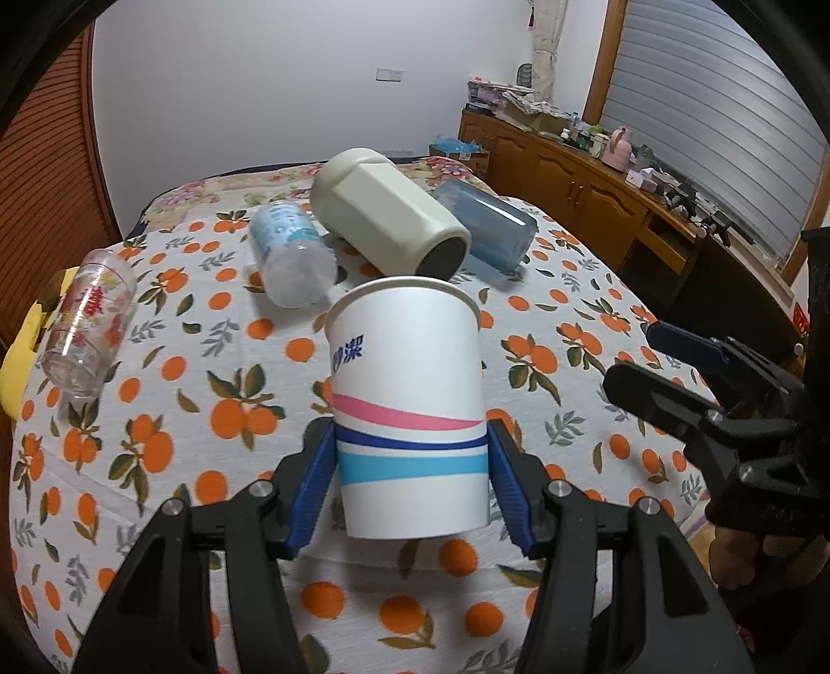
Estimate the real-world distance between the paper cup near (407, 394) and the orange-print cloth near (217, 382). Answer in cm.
approximately 14.7 cm

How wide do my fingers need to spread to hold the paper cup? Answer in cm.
approximately 5.1 cm

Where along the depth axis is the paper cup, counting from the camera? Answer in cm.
approximately 9.6 cm

